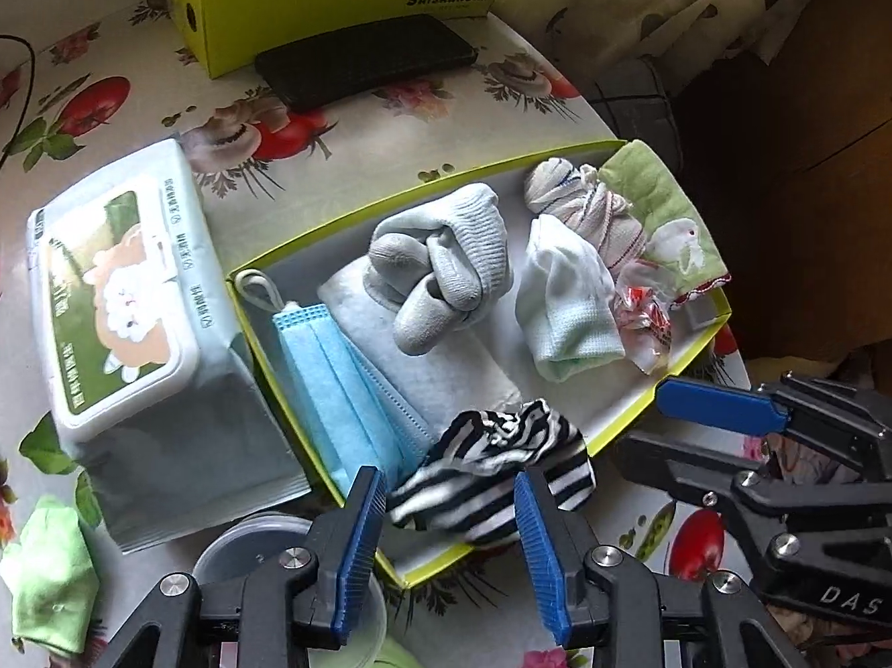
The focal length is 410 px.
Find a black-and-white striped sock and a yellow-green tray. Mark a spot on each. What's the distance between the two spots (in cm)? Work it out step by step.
Black-and-white striped sock: pixel (495, 460), depth ≈ 15.5 cm
Yellow-green tray: pixel (628, 406), depth ≈ 22.1 cm
Gap in the image plane ≈ 8.7 cm
Depth gap = 22.1 − 15.5 = 6.6 cm
Straight-line distance = √(gap in the image plane² + depth gap²) = √(8.7² + 6.6²) = 10.9 cm
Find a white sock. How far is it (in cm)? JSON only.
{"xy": [570, 306], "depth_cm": 19.2}
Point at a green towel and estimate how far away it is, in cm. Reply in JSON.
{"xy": [657, 206], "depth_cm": 22.8}
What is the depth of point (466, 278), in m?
0.153
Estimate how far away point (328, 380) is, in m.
0.157
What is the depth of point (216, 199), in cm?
19.1
